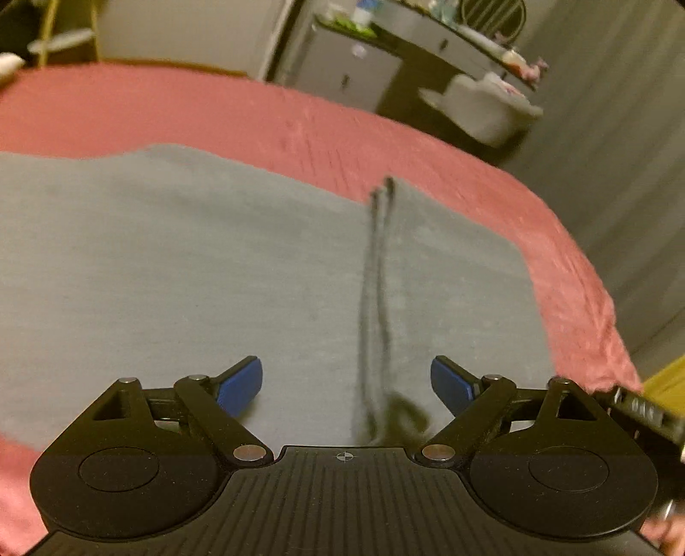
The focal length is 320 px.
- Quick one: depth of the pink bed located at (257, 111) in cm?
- 37.8 cm
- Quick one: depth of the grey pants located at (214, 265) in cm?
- 22.9 cm
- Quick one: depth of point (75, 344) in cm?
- 15.0 cm
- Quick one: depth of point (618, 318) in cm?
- 87.1 cm
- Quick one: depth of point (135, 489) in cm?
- 4.3 cm
